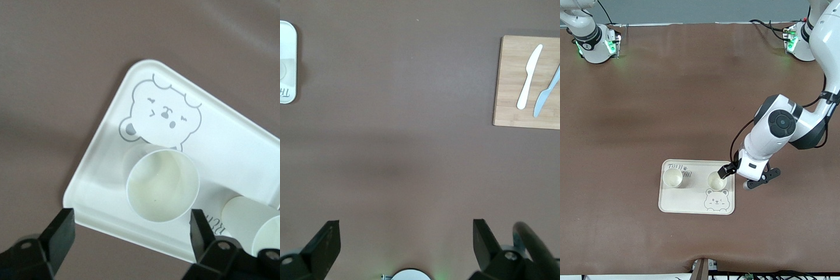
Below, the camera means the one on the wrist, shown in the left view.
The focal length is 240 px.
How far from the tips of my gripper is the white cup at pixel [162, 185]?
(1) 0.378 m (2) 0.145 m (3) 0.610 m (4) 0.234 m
(2)
